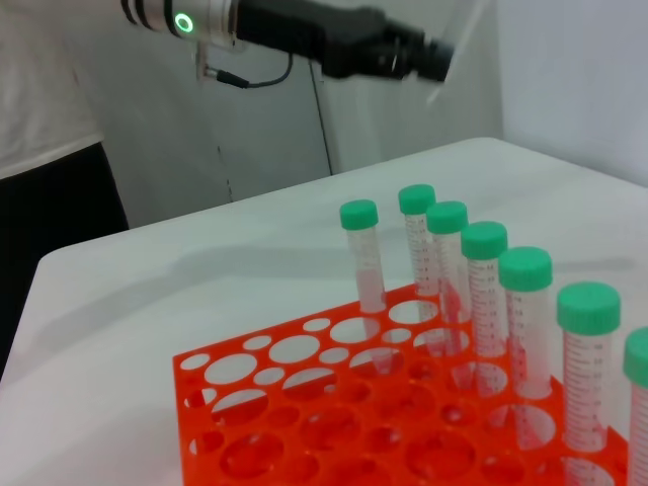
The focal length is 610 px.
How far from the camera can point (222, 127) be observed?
225.7 cm

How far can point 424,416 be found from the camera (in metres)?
0.27

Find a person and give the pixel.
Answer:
[51, 112]

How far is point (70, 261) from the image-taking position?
0.69 metres

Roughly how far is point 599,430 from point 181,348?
33.5 cm

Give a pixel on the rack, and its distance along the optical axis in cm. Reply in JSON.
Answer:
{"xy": [234, 406], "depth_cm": 29.3}

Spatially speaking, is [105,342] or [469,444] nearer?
[469,444]

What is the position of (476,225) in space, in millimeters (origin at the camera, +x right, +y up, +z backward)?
(65, 9, -275)

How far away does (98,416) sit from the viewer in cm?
41.9

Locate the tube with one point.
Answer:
[461, 38]

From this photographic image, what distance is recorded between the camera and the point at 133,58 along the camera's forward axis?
2079mm

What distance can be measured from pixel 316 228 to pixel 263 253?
73mm

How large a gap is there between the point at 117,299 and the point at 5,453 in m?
0.20

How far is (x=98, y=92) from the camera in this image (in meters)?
2.09

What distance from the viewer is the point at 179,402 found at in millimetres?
289

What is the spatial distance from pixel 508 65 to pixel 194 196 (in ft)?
5.49

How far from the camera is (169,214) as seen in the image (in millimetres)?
2314

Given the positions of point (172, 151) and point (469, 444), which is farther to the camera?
point (172, 151)

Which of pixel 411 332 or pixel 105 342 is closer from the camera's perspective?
pixel 411 332

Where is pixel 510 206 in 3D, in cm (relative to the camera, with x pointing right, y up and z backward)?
(18.8, 4.0, -64.3)
